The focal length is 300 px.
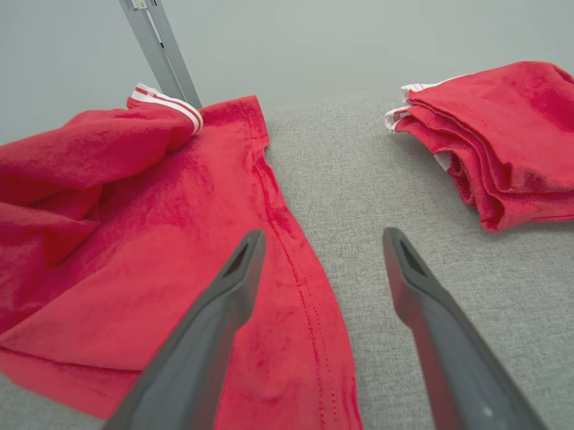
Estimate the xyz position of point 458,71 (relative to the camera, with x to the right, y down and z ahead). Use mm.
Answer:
(407, -340, 659)

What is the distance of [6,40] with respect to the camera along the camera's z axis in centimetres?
63.1

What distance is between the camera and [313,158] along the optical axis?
26.3 cm

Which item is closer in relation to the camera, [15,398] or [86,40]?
[15,398]

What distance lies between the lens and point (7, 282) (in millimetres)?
171

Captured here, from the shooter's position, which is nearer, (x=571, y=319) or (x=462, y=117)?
(x=571, y=319)

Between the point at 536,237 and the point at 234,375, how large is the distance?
0.616 feet

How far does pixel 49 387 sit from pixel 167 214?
4.65 inches

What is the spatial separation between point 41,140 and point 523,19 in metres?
0.862

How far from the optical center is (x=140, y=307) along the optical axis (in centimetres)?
16.7

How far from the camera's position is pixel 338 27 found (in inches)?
23.92

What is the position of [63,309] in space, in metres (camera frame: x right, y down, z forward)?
(-0.120, 0.050, 0.164)

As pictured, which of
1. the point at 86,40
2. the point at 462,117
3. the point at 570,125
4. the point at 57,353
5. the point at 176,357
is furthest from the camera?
the point at 86,40

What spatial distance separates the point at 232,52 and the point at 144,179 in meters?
0.511

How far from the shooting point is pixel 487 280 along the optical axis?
154 mm

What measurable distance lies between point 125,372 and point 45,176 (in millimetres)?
140

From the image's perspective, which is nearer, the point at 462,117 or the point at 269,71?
the point at 462,117

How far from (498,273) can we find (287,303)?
12.0 cm

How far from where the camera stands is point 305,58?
0.652 meters

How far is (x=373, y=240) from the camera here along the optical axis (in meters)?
0.186

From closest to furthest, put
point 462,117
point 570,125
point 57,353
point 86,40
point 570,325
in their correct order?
point 570,325 → point 57,353 → point 462,117 → point 570,125 → point 86,40

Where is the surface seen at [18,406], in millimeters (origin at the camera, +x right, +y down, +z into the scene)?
(-142, 102, 158)

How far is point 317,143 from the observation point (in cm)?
28.2
